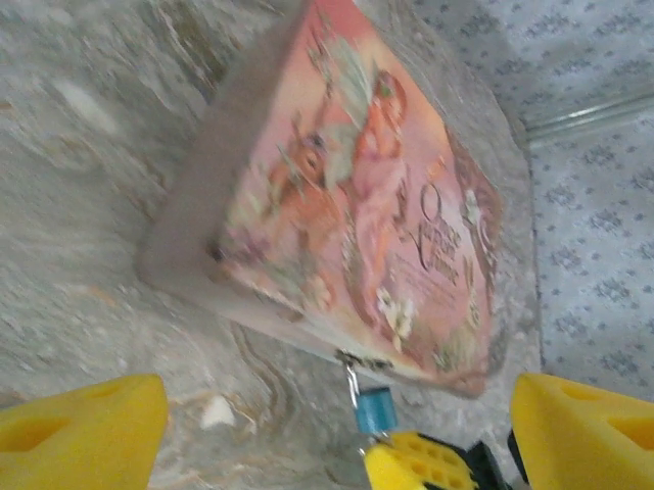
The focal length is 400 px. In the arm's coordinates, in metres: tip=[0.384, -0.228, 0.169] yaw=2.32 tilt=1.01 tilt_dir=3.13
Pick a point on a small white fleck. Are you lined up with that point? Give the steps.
Small white fleck: pixel (219, 412)
Going straight down, the gripper lands at: (108, 361)
Error right in the image ≈ 0.064 m
Error up in the image ≈ -0.032 m
Image right, in the arm's axes = (cos(yaw), sin(yaw)) = (cos(2.32), sin(2.32)) = (-0.681, 0.732)
Image up, in the arm's axes = (-sin(yaw), cos(yaw)) = (-0.732, -0.681)
Move = error right × image right + error up × image up = 0.064 × (-0.681, 0.732) + (-0.032) × (-0.732, -0.681) = (-0.020, 0.069) m
New position = tip + move = (0.384, -0.228) + (-0.020, 0.069) = (0.364, -0.159) m
Length of the move = √((-0.020)² + 0.069²) = 0.072 m
Lined up (within 0.02 m)? 0.072 ≥ 0.02, so no
